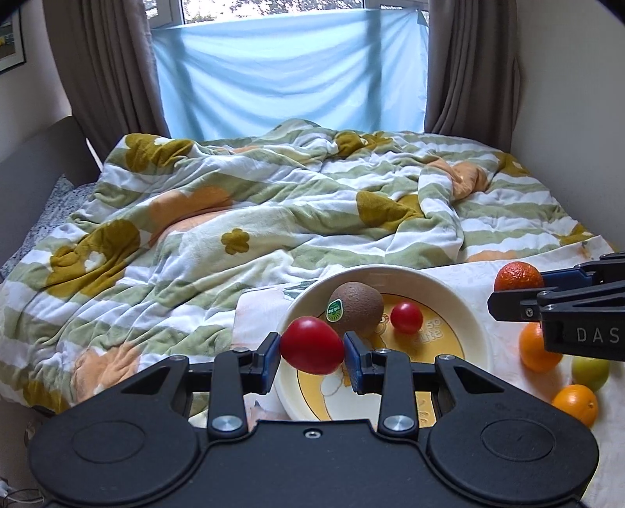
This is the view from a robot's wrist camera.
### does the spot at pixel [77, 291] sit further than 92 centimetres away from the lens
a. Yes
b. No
b

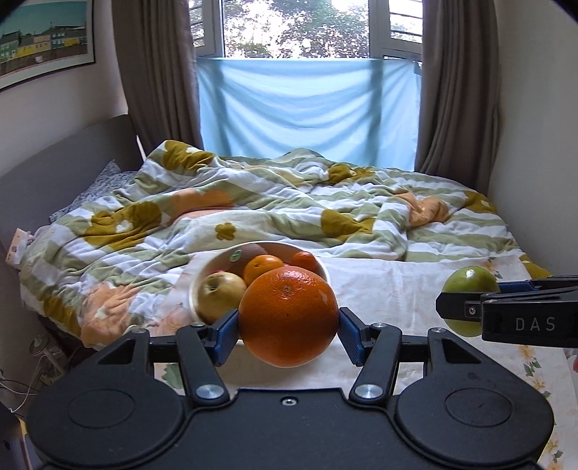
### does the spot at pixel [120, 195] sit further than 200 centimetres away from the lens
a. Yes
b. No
b

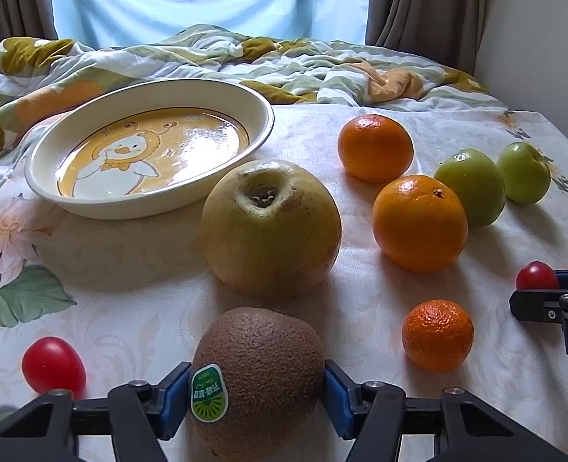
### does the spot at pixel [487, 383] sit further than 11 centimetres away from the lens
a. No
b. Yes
b

